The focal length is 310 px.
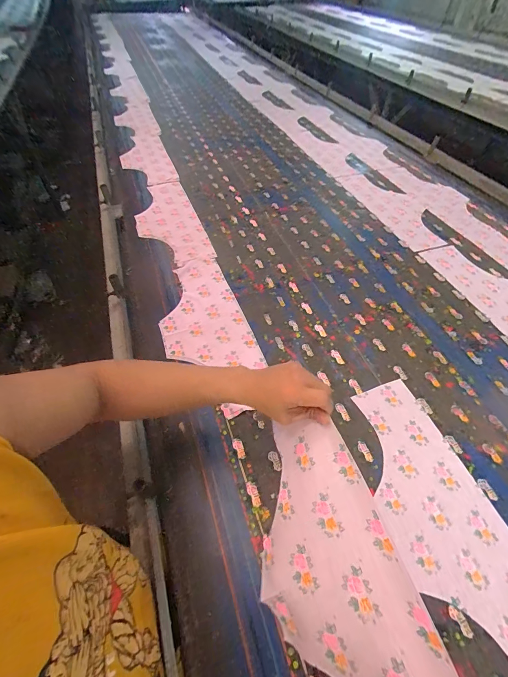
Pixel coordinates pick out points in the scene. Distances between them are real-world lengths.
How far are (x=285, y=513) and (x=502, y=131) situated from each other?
7.418ft

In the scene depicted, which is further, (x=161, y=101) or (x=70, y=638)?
(x=161, y=101)

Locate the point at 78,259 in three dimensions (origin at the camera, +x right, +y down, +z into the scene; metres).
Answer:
(-0.809, -0.363, 1.448)

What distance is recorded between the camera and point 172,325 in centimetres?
71.8

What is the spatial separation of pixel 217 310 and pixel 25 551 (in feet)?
1.889

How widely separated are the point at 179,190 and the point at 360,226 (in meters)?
0.628

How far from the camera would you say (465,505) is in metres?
0.485

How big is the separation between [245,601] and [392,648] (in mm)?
203

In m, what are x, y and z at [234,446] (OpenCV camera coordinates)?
(-0.034, 0.188, 0.548)

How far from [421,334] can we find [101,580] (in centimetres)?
69.8

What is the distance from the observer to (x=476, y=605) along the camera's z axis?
0.413 meters

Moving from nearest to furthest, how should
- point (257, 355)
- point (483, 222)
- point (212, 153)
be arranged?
point (257, 355) → point (483, 222) → point (212, 153)

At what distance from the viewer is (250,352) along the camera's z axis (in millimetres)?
665

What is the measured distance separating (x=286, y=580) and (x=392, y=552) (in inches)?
5.03

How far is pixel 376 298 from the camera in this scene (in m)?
0.778

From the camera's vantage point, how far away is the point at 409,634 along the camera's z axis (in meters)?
0.291

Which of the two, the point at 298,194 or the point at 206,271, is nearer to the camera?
the point at 206,271

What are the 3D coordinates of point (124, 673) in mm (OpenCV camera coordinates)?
(-122, 316, 295)

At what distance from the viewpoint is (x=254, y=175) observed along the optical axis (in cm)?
118.4

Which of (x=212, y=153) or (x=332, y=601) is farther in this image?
(x=212, y=153)

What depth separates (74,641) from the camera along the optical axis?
0.787 feet

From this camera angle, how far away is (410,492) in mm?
497

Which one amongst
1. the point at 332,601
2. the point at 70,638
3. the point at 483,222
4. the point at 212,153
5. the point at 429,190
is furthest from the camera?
the point at 212,153
